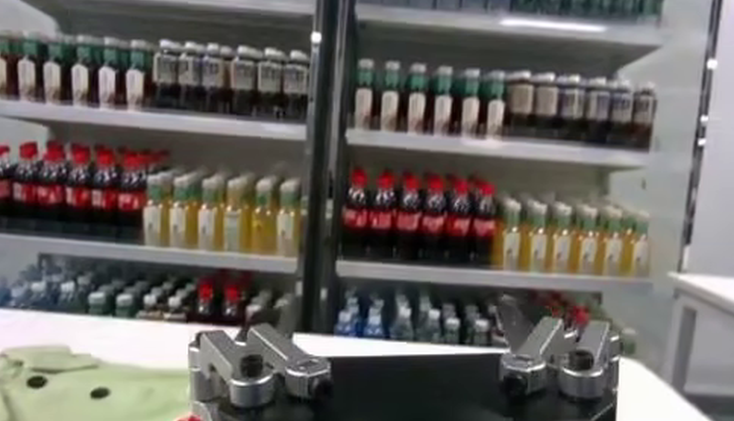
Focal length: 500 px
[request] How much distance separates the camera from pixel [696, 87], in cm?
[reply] Approximately 126.0cm.
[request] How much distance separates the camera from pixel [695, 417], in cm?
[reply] Approximately 51.8cm.
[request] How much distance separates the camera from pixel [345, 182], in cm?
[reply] Approximately 142.0cm.
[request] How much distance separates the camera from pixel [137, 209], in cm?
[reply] Approximately 140.2cm.
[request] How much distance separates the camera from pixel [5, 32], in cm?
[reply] Approximately 139.5cm.
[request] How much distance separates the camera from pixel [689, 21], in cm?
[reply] Approximately 129.8cm.
